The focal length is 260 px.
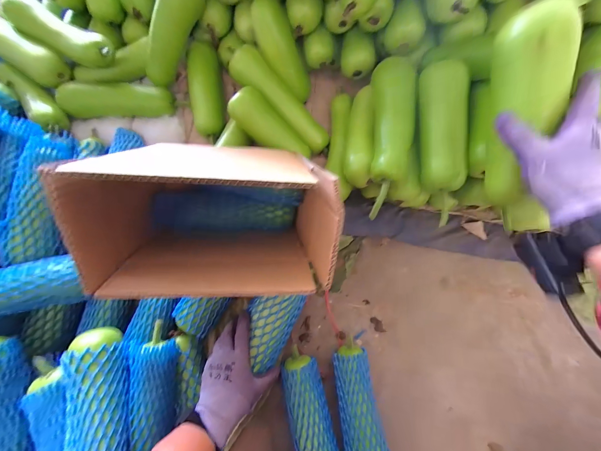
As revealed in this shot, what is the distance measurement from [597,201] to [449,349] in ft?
1.256

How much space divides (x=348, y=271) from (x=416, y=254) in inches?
5.76

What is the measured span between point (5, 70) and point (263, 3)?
0.587m

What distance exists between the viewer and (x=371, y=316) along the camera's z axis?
51.5 cm

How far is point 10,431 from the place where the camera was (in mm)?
364

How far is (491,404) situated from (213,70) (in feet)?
2.836

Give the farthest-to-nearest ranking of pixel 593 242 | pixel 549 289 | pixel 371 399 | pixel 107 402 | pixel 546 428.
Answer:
1. pixel 546 428
2. pixel 371 399
3. pixel 107 402
4. pixel 549 289
5. pixel 593 242

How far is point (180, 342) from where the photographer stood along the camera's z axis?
0.460 metres

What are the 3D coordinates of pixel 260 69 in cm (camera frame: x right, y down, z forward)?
(-7.7, -29.8, 49.2)

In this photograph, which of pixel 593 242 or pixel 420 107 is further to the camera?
pixel 420 107

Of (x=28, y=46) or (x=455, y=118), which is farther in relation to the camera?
(x=28, y=46)

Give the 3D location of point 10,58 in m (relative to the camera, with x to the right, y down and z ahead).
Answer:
(-0.612, -0.352, 0.545)

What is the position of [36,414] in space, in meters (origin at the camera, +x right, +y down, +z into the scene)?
(-0.373, 0.268, 0.365)

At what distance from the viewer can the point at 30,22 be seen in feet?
1.672

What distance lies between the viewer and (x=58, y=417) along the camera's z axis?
361 mm

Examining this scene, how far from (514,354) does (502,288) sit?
0.413ft

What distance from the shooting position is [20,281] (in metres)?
0.417

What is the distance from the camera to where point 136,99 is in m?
0.541

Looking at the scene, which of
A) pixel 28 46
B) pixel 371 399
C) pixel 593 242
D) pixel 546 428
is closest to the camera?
pixel 593 242

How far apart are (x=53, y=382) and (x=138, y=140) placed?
16.96 inches

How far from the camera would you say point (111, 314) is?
0.461 m

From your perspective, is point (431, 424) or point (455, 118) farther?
point (431, 424)

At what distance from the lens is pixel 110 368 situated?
14.98 inches
